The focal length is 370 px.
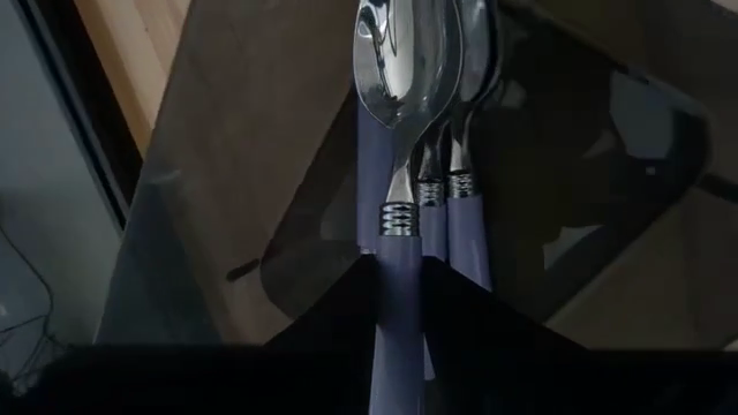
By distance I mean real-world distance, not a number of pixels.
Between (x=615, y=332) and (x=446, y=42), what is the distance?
4.86 inches

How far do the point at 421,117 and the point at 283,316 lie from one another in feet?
0.468

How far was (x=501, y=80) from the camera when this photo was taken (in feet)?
0.442

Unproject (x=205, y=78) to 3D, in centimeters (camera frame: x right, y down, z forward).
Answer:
(-8.2, -6.6, 18.4)

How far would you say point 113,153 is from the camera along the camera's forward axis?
20.4 cm

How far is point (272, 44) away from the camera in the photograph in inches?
6.54

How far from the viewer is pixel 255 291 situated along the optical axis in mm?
206

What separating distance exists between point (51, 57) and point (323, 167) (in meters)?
0.162

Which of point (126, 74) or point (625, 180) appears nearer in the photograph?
point (625, 180)

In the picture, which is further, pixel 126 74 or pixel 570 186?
pixel 126 74

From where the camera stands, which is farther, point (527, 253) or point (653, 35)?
point (527, 253)

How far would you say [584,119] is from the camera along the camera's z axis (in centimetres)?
12.8

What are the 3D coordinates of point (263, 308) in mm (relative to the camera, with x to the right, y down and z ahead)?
(-60, 54, 207)

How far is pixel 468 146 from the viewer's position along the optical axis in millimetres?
136

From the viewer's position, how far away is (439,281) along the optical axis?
8.6cm

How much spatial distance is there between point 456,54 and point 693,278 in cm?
11.3

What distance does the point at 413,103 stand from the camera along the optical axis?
0.344 feet
